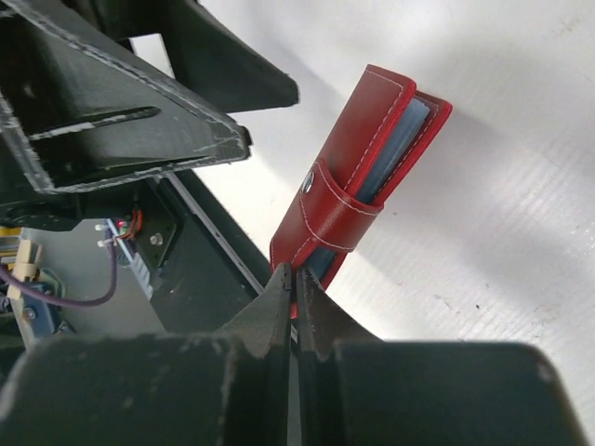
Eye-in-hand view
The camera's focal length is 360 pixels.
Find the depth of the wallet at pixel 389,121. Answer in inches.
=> 4.4 in.
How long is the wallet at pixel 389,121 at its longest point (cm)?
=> 7.1 cm.
